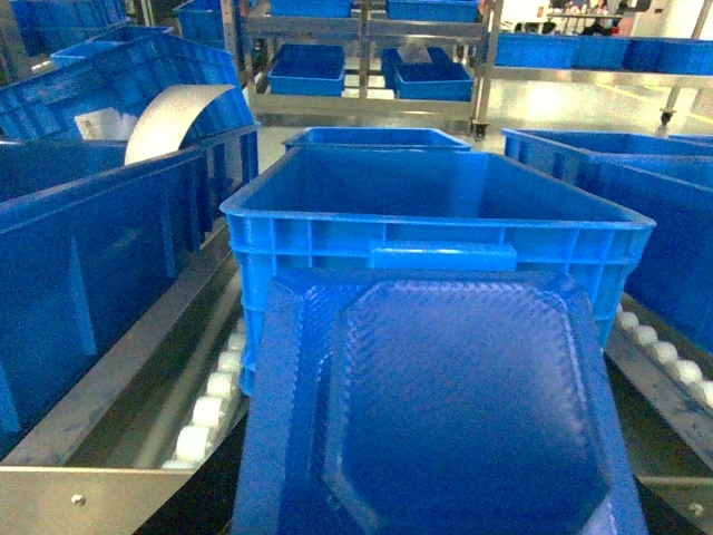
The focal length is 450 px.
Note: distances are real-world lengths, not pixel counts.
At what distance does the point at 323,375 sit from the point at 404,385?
0.58 inches

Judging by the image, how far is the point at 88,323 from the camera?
39.7 cm

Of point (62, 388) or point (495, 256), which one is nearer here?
point (495, 256)

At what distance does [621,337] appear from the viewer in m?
0.463

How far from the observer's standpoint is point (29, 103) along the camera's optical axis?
0.675m

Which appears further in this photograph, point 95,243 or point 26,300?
point 95,243

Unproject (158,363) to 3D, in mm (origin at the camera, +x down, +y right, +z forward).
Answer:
(78, -192, 416)

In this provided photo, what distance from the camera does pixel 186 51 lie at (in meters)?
0.741

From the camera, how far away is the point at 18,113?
678 mm

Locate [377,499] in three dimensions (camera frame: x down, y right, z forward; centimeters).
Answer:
(3.4, 0.2, 6.9)

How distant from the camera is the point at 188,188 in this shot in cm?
63.8

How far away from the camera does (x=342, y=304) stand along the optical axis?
0.286 feet

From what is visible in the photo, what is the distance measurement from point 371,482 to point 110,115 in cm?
79.3

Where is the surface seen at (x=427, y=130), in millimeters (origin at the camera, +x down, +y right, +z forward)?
(-363, 148, 1098)

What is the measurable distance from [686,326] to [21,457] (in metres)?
0.620

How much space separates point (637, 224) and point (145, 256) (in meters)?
0.488

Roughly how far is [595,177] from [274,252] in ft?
1.884

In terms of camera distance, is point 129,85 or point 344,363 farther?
point 129,85

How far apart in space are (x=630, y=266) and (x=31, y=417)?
1.525 ft

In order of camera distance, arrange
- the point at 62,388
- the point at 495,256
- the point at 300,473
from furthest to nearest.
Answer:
the point at 62,388 > the point at 495,256 > the point at 300,473

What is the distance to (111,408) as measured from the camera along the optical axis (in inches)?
13.37

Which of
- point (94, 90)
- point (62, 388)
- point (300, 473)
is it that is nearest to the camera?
point (300, 473)

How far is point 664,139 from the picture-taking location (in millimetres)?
1002
